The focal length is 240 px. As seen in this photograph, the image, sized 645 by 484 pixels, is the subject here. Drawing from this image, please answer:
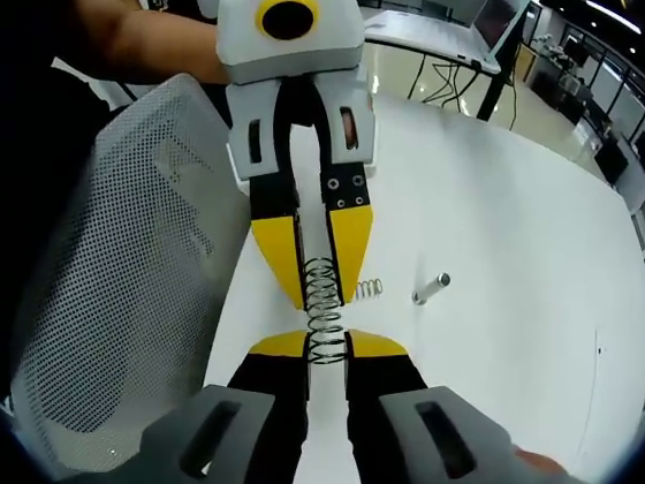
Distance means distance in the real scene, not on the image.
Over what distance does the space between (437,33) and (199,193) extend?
44.8 cm

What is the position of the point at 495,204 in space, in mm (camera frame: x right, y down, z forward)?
(253, -51, 288)

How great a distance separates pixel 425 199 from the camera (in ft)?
0.944

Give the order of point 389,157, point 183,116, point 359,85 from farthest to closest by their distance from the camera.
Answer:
point 389,157 > point 183,116 > point 359,85

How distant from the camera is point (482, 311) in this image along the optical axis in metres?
0.219

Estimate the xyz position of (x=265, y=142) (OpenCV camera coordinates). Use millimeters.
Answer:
(-30, -52, 117)

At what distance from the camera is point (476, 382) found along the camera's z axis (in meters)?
0.183

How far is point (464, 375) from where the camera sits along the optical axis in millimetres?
189

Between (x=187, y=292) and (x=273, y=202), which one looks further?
(x=187, y=292)

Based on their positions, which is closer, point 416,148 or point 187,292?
point 187,292

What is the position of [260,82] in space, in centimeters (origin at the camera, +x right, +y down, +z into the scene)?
(-3.4, -8.9, 11.2)

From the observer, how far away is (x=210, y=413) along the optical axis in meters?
0.048

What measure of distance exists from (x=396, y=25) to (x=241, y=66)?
395 mm

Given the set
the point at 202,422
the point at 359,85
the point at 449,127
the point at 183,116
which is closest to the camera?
the point at 202,422

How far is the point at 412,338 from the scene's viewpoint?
21.1cm

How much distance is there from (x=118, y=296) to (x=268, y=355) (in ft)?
0.504

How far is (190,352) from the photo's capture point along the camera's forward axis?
0.687 ft

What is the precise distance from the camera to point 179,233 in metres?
0.201

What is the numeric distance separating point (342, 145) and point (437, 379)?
0.220 meters

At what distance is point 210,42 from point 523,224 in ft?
1.499

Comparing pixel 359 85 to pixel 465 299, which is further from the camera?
pixel 465 299

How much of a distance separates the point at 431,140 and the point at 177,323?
430 millimetres

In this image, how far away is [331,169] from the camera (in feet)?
0.395
